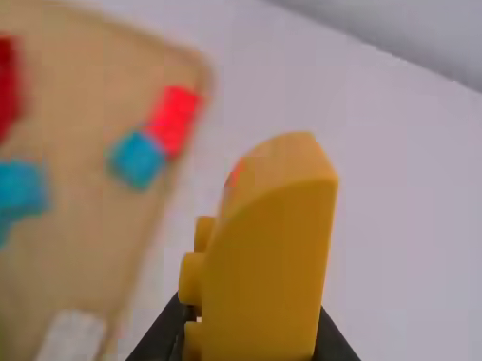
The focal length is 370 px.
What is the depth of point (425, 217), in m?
0.344
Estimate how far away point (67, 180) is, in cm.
28.3
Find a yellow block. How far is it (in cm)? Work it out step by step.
Position in the image: (253, 275)
Endpoints: (185, 256), (324, 275)
Size in pixels = √((324 − 185)² + (275 − 256)²) = 140 px
Real size ≈ 2.6 cm
Distance from the camera = focal length × real size / size in pixels = 370 × 2.6 / 140 = 6.9 cm
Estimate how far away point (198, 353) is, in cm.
6.2
